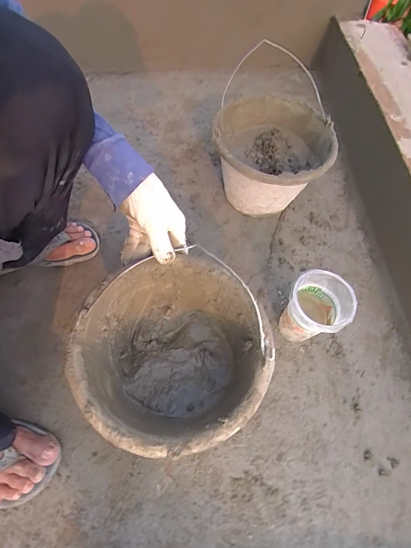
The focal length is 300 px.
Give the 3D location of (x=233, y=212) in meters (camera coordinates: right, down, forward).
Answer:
(0.066, -0.146, 0.698)

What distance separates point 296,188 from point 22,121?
0.47 metres

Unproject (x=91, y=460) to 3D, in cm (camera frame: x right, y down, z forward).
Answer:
(-17.6, 28.7, 45.4)

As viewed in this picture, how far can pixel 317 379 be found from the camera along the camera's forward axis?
0.52 m

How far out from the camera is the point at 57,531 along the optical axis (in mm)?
413

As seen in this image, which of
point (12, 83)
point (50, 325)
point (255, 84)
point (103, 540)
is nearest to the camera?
point (12, 83)

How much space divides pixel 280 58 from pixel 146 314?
2.617 feet

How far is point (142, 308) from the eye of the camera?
0.50 meters

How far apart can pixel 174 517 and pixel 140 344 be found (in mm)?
252

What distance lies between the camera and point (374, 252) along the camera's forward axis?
655mm

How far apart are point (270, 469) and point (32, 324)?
0.48 m

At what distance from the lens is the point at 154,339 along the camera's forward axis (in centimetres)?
49.8

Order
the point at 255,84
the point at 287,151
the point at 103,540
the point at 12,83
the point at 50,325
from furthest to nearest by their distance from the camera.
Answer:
1. the point at 255,84
2. the point at 287,151
3. the point at 50,325
4. the point at 103,540
5. the point at 12,83

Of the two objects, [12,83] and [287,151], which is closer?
[12,83]

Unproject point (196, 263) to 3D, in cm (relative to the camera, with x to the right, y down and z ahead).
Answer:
(-1.4, -1.6, 43.2)

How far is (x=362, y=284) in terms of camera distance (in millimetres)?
618

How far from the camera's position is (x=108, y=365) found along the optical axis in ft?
1.42

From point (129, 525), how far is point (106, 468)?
0.08 metres

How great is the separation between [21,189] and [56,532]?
46.2cm

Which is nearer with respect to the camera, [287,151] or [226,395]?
[226,395]

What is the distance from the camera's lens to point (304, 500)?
0.44 metres

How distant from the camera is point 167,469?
0.45 metres

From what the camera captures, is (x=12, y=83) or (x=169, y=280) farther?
(x=169, y=280)
